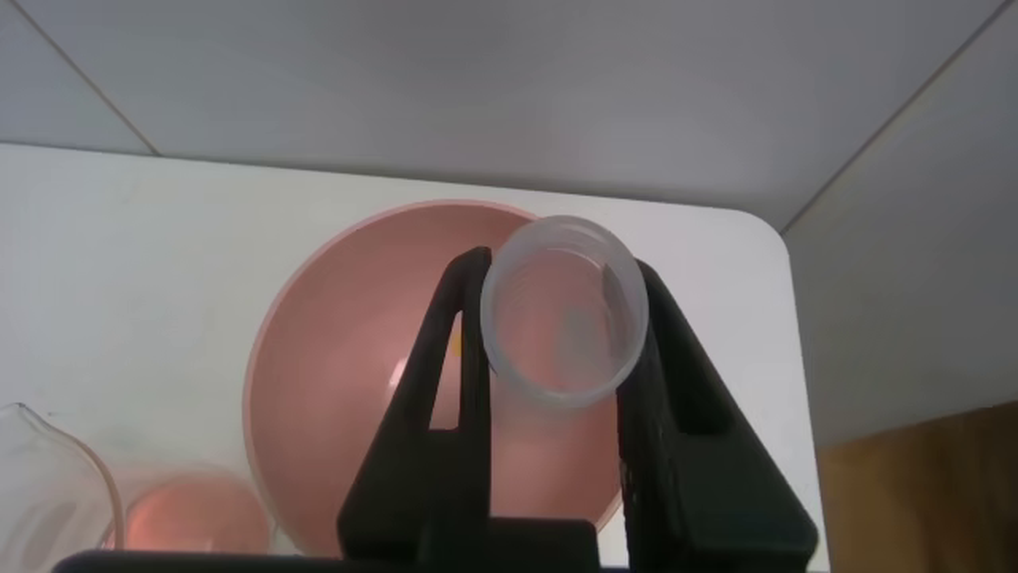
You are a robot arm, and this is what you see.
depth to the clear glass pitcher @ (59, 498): 23.8 cm
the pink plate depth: 22.6 cm
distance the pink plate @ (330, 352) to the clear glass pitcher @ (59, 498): 14.9 cm
